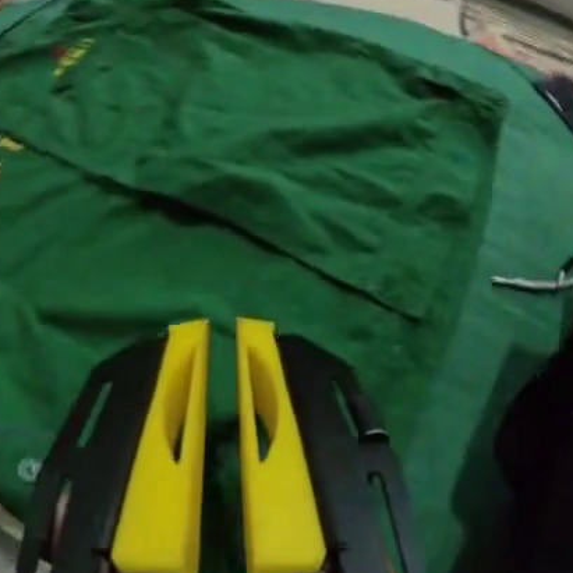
Which lies at a shorter distance from the camera: the point at (470, 230) or the point at (453, 515)? -> The point at (453, 515)
Measure the straight-line distance from the point at (201, 308) to the point at (453, 515). -> Approximately 38.3 cm
How far away does the point at (478, 556) sit from the point where this was shot? -> Approximately 35.5 cm
how far away is the point at (181, 197) from the camera in this shot -> Approximately 52.4 cm
Report the point-to-point distance between the point at (144, 276) and the point at (478, 556). -> Approximately 53.5 cm
Let me know the depth of the point at (201, 308). -> Approximately 46.2 cm
If you stretched a string from the point at (470, 230) straight to the point at (181, 197), how long would it be? -> Approximately 40.7 cm
Along the viewing direction, how far away is the point at (371, 258)? -> Approximately 50.2 cm
